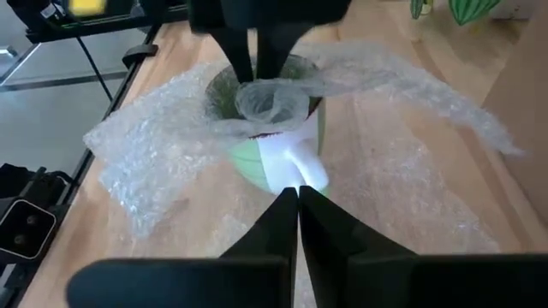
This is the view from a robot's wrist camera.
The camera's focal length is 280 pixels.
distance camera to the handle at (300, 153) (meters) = 0.175
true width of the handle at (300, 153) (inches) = 0.6
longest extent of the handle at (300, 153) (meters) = 0.034
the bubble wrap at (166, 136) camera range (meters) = 0.187
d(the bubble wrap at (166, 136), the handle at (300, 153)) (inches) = 3.6
